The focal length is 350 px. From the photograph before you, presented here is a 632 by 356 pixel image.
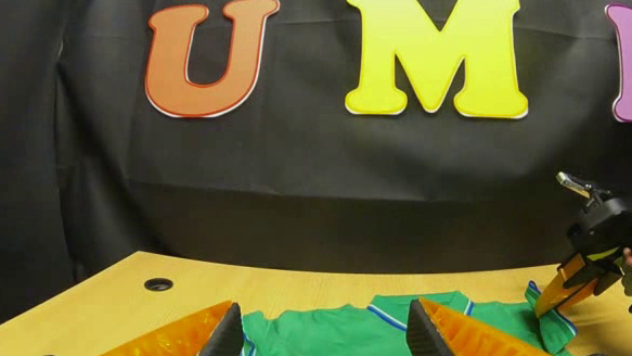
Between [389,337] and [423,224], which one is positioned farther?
[423,224]

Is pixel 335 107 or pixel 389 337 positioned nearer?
pixel 389 337

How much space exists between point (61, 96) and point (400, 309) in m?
0.867

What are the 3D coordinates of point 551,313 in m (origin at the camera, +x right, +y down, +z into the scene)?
(0.311, 0.211, 0.354)

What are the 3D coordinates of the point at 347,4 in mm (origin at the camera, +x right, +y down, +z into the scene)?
(56, -375, 587)

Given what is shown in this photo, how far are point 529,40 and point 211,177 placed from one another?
69.1 centimetres

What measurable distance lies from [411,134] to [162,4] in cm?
64.0

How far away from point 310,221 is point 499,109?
421 millimetres

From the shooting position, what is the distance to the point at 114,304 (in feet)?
1.471

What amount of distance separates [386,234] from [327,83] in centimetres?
33.5

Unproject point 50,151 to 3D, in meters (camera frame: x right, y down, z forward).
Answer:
(-0.623, -0.063, 0.635)

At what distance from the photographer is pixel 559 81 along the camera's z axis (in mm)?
519

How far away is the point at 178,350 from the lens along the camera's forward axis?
0.101 m

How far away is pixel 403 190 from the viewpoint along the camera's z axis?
1.972 feet

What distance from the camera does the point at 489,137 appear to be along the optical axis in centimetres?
56.1

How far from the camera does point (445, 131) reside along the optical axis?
57.6 cm

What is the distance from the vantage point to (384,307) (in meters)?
0.489

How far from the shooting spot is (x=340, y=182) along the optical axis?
619 millimetres

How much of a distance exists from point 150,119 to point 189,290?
1.293ft

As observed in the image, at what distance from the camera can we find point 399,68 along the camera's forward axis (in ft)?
1.915

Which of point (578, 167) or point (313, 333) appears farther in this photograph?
point (578, 167)
